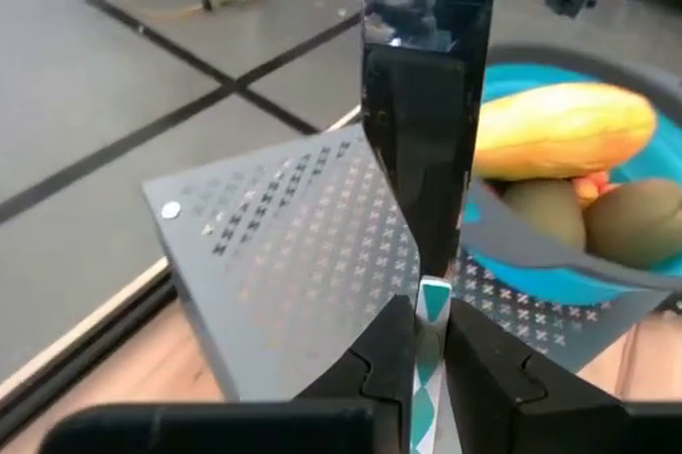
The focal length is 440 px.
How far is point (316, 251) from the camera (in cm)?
25.1
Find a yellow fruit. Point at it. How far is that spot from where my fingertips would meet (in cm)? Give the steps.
Where the fingertips would meet: at (429, 320), depth ≈ 11.0 cm
Yellow fruit: at (563, 131), depth ≈ 21.9 cm
Ahead = object depth − fingertip depth = 21.9 − 11.0 = 10.9 cm
Right of the fingertips ≈ 7.8 cm
Down from the fingertips ≈ -7.6 cm
Straight-line distance = √(ahead² + right² + down²) = √(10.9² + 7.8² + (-7.6)²) = 15.4 cm
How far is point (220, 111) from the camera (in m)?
1.67
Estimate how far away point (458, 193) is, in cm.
9.1
